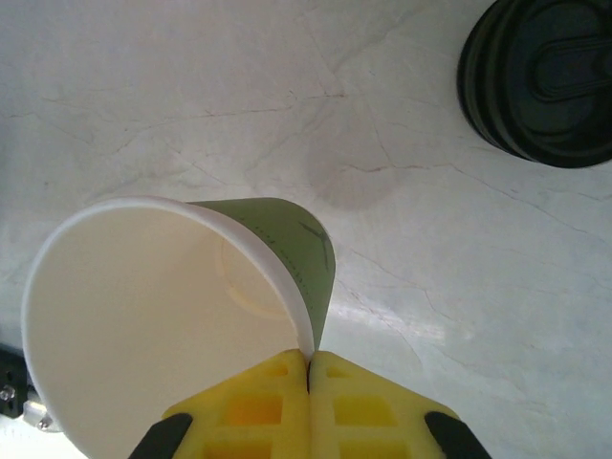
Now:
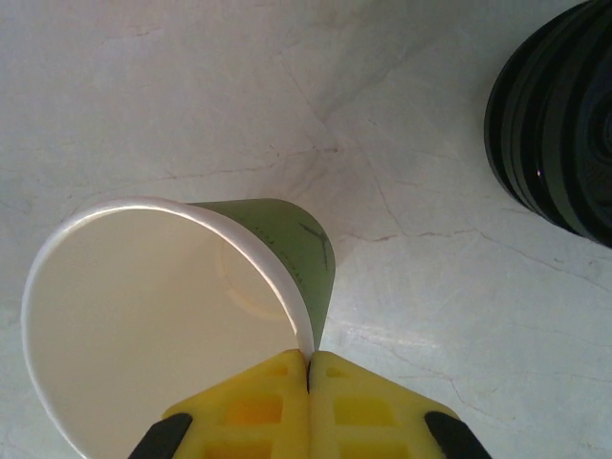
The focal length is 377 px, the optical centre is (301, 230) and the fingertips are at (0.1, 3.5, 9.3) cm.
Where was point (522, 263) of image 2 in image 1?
[486, 192]
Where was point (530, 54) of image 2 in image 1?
[484, 17]
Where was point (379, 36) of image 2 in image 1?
[381, 4]
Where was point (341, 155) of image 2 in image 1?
[346, 99]
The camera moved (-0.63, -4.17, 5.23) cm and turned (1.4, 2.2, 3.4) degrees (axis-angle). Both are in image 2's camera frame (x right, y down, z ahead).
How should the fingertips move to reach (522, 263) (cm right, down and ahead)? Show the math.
Match in image 1: (486, 192)
Lens distortion: small
Corrected for the turn = (486, 192) rotated by (-1.4, -2.2, -3.4) degrees = (466, 192)
Shift in y = 192 - 263 = -71 px
Pixels from centre = 192 - 230 = -38 px
Depth = (focal length * move down - pixels from centre * move ahead) / shift = (377 * (-4.17) - (-38) * 5.23) / (-71) = (-1572.09 - (-198.74)) / (-71) = -1373.35 / (-71) = 19.3 cm
Right of the camera = (x - centre x) * depth / focal length = (522 - 301) * 19.3 / 377 = 11.3 cm
Down from the camera = (y - centre y) * depth / focal length = (263 - 230) * 19.3 / 377 = 1.7 cm
Offset = (right, down, depth) - fingertips = (11.3, 1.7, 19.3) - (0.1, 3.5, 9.3) = (11.2, -1.8, 10.0) cm
Is that point where the fingertips would close? no
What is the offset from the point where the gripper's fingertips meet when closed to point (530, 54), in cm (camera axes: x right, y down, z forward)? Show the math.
Match in image 1: (484, 17)
Lens distortion: small
Corrected for the turn = (484, 17) rotated by (-1.4, -2.2, -3.4) degrees = (452, 23)
Shift in x = 452 - 530 = -78 px
Pixels from centre = 452 - 301 = 151 px
Depth = (focal length * move right - pixels from centre * move ahead) / shift = (377 * (-0.63) - 151 * 5.23) / (-78) = (-237.51 - 789.73) / (-78) = -1027.24 / (-78) = 13.2 cm
Right of the camera = (x - centre x) * depth / focal length = (530 - 301) * 13.2 / 377 = 8.0 cm
Down from the camera = (y - centre y) * depth / focal length = (54 - 230) * 13.2 / 377 = -6.2 cm
Offset = (right, down, depth) - fingertips = (8.0, -6.2, 13.2) - (0.1, 3.5, 9.3) = (7.9, -9.7, 3.9) cm
Is that point where the fingertips would close? no
